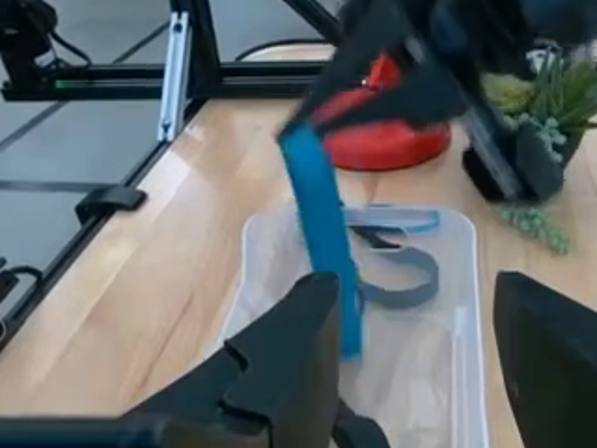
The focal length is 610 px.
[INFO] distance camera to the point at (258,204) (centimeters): 54
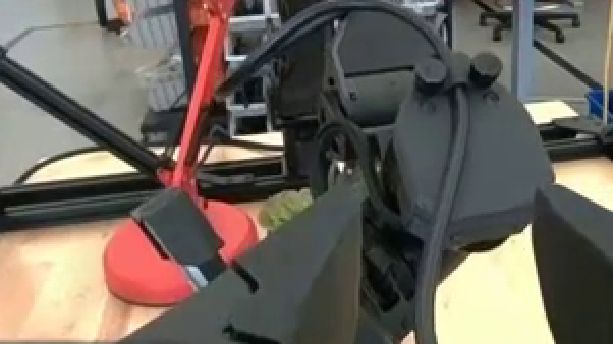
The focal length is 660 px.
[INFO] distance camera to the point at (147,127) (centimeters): 291
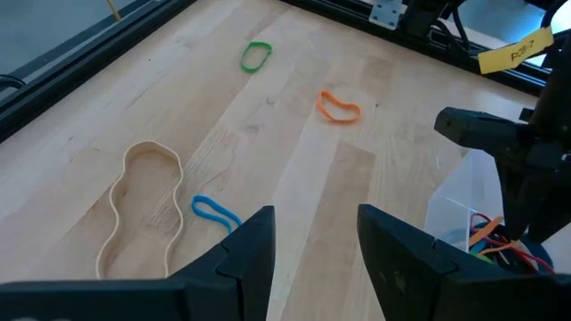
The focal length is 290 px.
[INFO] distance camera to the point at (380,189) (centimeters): 32
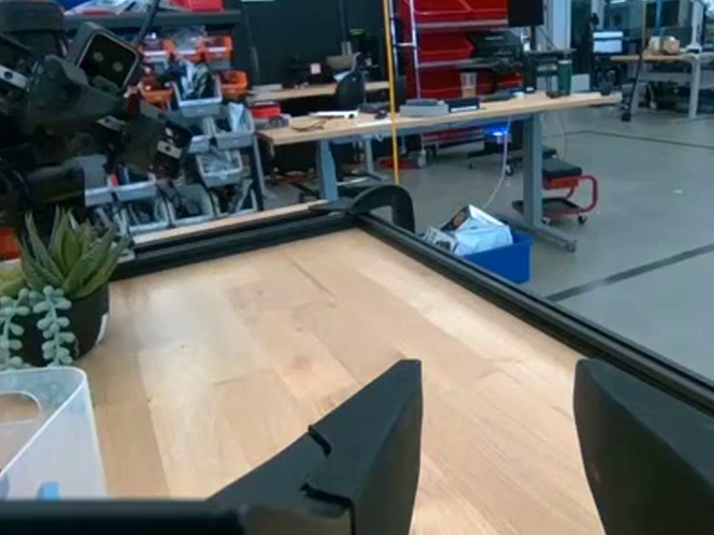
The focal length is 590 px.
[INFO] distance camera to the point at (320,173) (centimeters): 272
